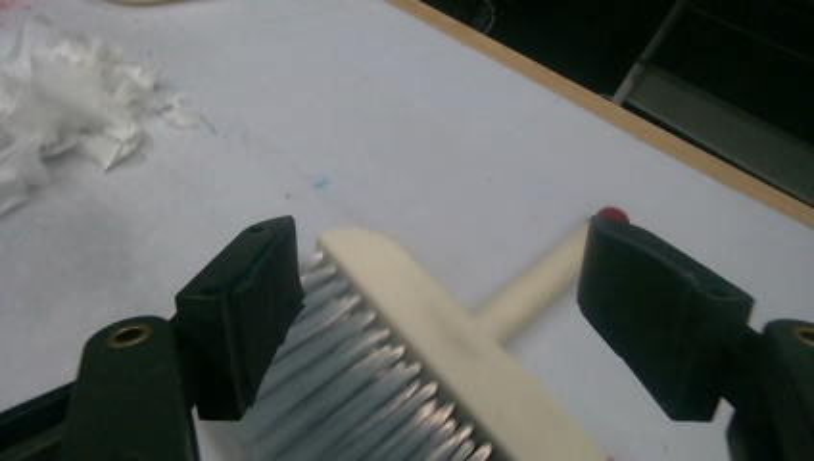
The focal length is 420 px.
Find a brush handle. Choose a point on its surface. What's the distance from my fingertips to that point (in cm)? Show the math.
Where the fingertips would meet: at (439, 262), depth ≈ 11.2 cm
Brush handle: at (521, 302), depth ≈ 22.2 cm
Forward = object depth - fingertip depth = 22.2 - 11.2 = 11.0 cm
Right of the fingertips ≈ 5.3 cm
Down from the fingertips ≈ 3.0 cm
Total distance = √(forward² + right² + down²) = √(11.0² + 5.3² + 3.0²) = 12.6 cm
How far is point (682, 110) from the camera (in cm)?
138.8
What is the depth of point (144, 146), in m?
0.238
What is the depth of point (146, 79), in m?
0.279
